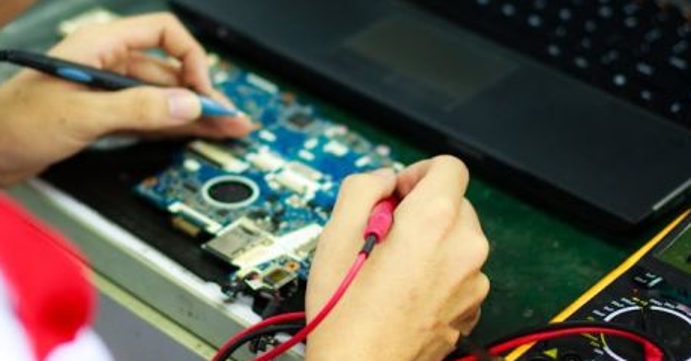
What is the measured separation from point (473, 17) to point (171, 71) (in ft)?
0.80

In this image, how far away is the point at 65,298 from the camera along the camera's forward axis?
0.71m

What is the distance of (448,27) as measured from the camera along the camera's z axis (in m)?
1.13

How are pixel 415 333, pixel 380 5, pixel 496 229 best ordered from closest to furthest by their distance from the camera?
1. pixel 415 333
2. pixel 496 229
3. pixel 380 5

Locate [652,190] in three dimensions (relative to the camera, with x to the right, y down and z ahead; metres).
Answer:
(0.21, 0.01, 0.95)

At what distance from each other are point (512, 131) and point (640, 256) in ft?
0.57

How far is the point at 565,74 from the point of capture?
107 centimetres

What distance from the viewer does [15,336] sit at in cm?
66

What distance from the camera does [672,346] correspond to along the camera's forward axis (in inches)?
31.5

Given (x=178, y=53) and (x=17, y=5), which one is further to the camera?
(x=178, y=53)

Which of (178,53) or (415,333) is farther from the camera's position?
(178,53)

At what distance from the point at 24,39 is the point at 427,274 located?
489 millimetres

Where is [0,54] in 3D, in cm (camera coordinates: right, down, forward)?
(-25, -9, 103)

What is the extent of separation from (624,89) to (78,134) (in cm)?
40

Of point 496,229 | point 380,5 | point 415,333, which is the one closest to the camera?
point 415,333

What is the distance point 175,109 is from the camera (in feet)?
3.30

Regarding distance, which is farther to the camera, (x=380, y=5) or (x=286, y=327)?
(x=380, y=5)

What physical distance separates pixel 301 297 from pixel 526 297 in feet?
0.48

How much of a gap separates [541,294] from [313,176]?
0.18m

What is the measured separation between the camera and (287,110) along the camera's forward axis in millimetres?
1070

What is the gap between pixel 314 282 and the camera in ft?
2.79

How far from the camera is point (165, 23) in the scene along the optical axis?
3.52 feet

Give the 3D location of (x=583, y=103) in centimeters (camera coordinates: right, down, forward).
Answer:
(18, -6, 104)
